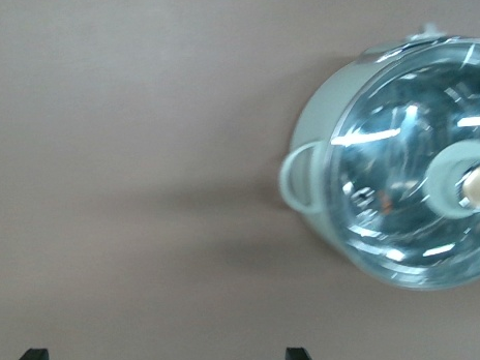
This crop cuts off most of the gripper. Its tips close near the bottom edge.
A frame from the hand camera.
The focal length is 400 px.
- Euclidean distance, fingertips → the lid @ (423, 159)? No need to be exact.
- 33 cm
